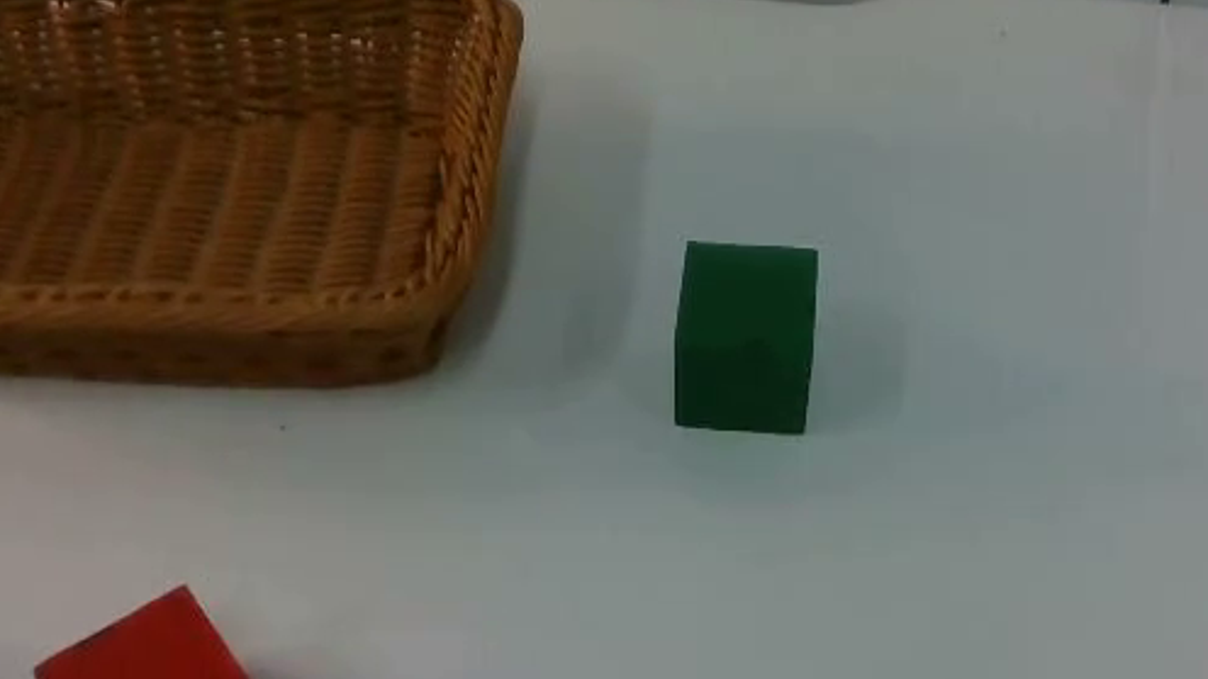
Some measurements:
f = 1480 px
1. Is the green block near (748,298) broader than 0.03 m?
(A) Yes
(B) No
A
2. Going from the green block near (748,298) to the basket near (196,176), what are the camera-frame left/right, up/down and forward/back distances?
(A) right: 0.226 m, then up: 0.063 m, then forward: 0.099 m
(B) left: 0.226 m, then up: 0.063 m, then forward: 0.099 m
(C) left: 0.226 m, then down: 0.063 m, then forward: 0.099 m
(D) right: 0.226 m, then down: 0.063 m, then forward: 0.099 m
B
